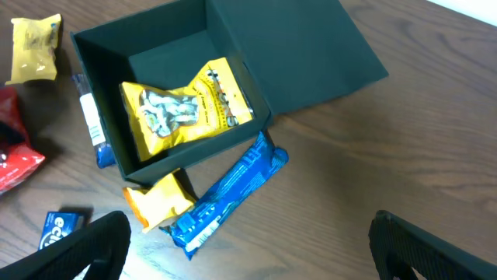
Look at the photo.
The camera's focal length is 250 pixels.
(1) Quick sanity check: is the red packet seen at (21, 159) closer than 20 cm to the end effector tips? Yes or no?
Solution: no
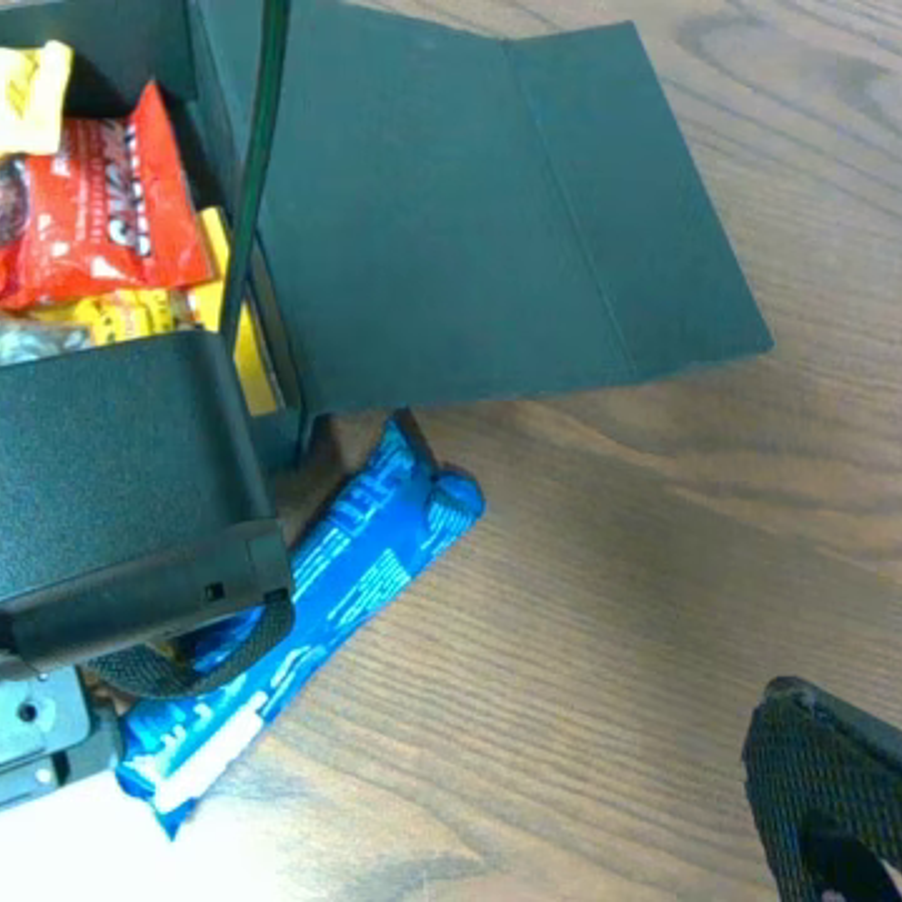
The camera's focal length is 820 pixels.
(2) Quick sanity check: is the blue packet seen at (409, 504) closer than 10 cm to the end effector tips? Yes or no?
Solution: no
